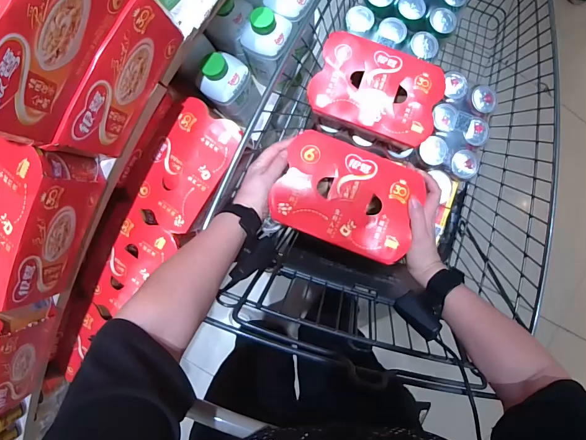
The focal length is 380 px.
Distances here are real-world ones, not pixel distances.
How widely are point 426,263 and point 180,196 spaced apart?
375 mm

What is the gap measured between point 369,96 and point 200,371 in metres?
1.22

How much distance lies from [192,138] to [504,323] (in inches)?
20.08

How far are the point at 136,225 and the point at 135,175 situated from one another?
0.262 feet

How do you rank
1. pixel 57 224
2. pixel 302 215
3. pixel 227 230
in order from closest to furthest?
pixel 57 224 → pixel 227 230 → pixel 302 215

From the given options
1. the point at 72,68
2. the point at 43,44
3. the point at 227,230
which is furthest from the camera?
the point at 227,230

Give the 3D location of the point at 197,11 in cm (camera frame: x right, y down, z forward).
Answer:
(-12.3, -25.2, 41.2)

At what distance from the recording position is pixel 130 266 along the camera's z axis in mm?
588

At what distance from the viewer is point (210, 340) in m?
1.43

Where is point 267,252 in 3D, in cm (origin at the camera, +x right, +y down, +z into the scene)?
(-3.5, 4.4, 52.4)

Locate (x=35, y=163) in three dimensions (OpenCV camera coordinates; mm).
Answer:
(-250, -47, 305)

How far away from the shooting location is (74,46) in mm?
260

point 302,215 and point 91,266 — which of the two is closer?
point 302,215

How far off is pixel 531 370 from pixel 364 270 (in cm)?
33.1

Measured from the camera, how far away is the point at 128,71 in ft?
1.13

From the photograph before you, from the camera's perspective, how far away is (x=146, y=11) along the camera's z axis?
1.025 feet

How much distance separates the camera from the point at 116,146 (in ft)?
1.33

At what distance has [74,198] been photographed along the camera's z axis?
37.4cm

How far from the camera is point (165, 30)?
1.189ft

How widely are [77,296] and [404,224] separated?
0.57 m

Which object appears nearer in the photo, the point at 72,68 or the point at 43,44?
the point at 43,44

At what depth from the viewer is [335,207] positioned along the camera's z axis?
0.50 m
